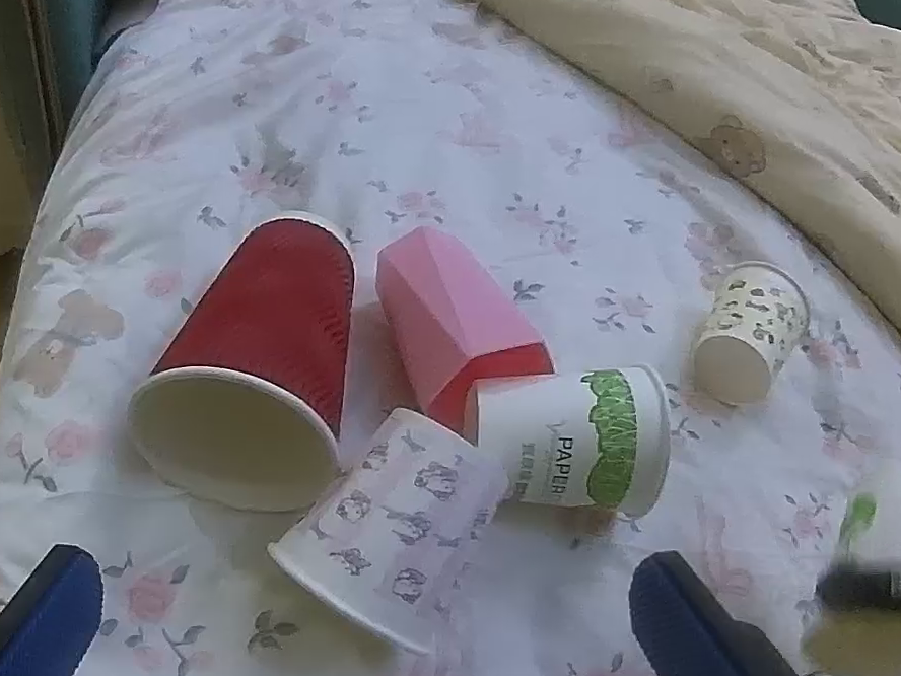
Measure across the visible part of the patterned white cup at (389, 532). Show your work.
Physical span ~ 7.4 cm
Endpoints: (341, 617), (449, 430)
Span in pixels = sqrt((449 - 341)**2 + (617 - 430)**2) = 216 px
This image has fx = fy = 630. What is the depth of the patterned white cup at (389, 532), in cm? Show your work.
Depth = focal length * physical span / span in pixels = 630 * 7.4 / 216 = 21.6 cm
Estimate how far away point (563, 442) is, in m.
0.25
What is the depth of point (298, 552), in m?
0.21
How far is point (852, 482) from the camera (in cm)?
31.6
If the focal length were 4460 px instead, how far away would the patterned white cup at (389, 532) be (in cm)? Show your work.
Depth = focal length * physical span / span in pixels = 4460 * 7.4 / 216 = 152.8 cm
